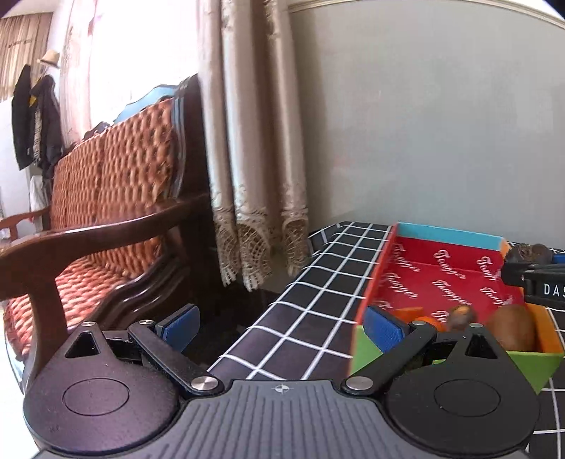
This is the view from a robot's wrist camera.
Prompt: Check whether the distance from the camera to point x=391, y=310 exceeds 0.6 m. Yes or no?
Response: No.

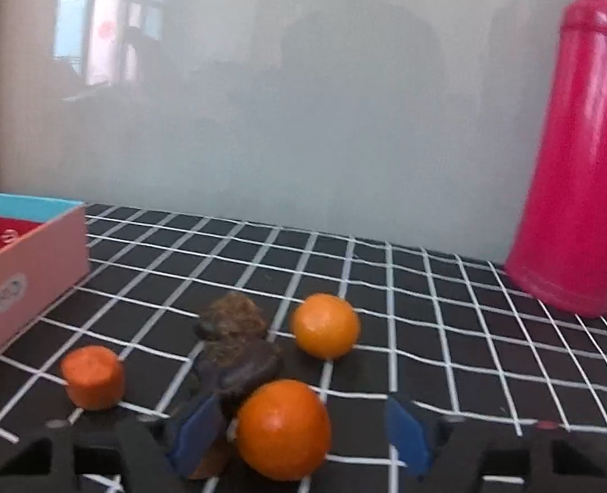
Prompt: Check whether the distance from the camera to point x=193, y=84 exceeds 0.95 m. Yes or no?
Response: No.

